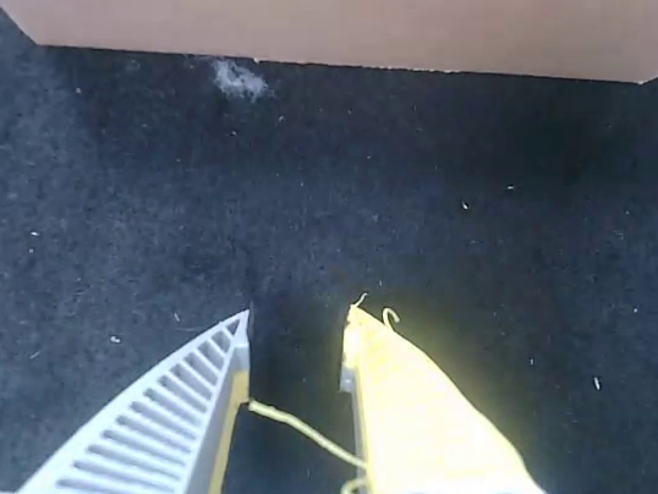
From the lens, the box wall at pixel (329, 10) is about 0.141 m away.
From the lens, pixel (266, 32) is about 0.152 m away.
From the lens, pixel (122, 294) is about 0.156 m away.
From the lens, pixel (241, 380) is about 0.120 m away.
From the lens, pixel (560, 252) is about 0.171 m away.
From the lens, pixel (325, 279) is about 0.162 m away.
